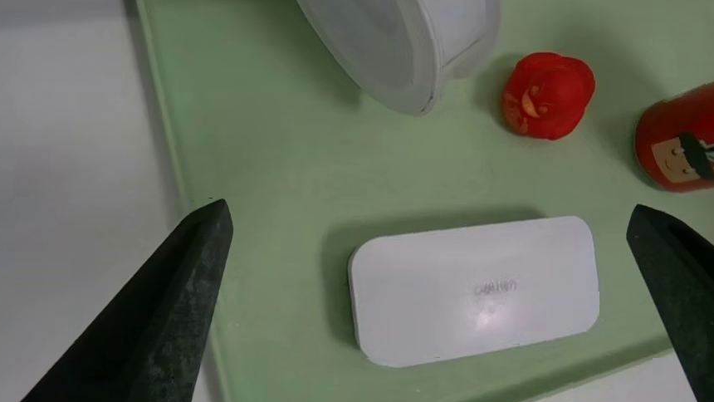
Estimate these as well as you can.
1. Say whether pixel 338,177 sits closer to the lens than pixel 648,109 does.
yes
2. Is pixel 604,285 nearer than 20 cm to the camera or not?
no
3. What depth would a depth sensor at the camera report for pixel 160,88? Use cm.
24.6
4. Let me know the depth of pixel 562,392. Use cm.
28.9
